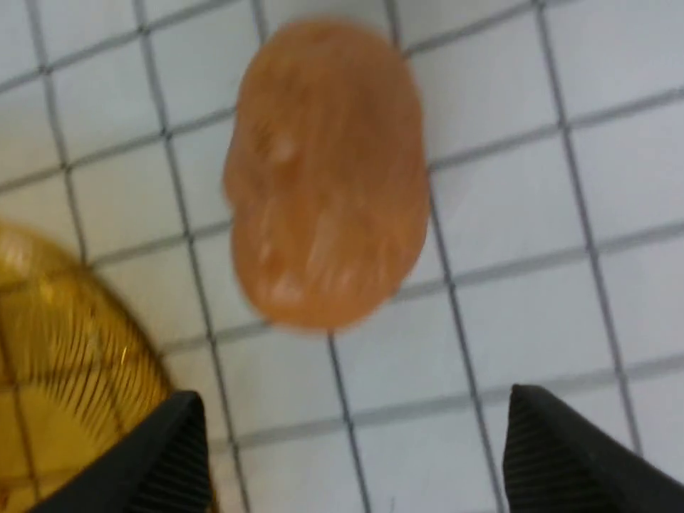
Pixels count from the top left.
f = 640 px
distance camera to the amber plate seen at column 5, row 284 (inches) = 10.4
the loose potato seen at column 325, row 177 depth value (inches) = 7.1
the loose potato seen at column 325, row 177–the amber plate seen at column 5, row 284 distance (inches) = 6.3
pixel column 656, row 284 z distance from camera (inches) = 8.4
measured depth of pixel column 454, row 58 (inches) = 9.0
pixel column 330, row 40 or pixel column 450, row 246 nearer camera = pixel column 330, row 40
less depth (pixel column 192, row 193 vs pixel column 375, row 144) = pixel column 375, row 144
